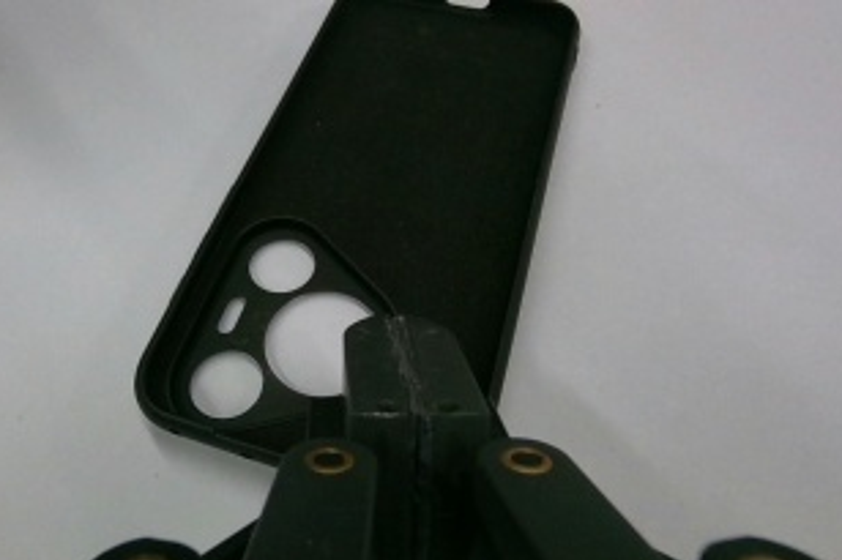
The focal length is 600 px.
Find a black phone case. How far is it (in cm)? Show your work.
Position in the image: (395, 173)
Opposite edges: (230, 192), (529, 258)
Size in the image = √((529 - 230)² + (258 - 192)²) = 306 px
Physical size ≈ 8.3 cm
Distance from the camera = focal length · physical size / size in the image = 600 · 8.3 / 306 = 16.3 cm
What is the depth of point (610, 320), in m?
0.146
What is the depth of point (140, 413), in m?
0.141
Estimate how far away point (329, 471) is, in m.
0.067
